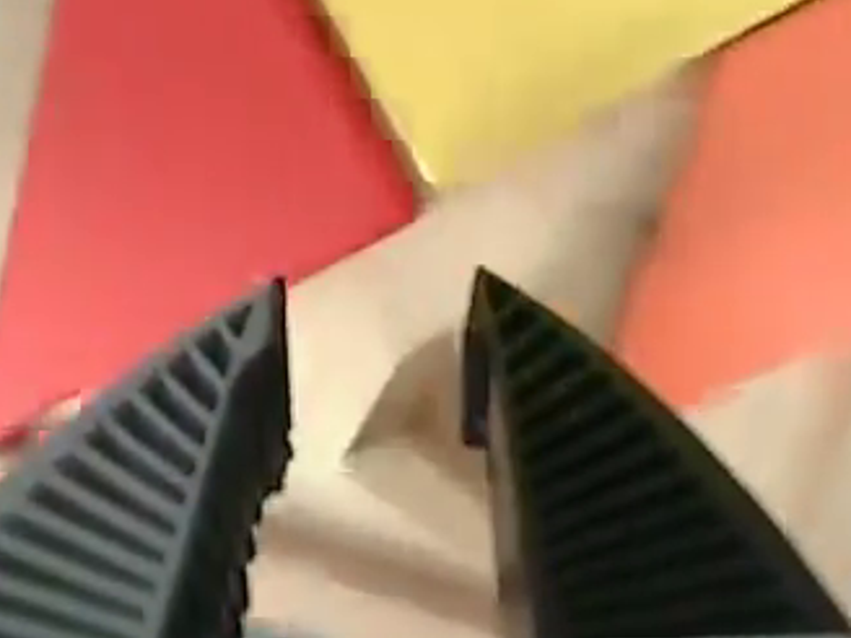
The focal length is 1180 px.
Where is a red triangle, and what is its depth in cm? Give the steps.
Position in the image: (208, 156)
Opposite edges: (43, 73), (382, 138)
Size in pixels = sqrt((382 - 43)^2 + (138 - 73)^2) = 345 px
Actual size: about 4.1 cm
Distance = focal length * actual size / size in pixels = 1180 * 4.1 / 345 = 14.0 cm
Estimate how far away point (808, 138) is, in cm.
12.7
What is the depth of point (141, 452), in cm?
9.6
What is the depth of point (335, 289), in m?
0.14
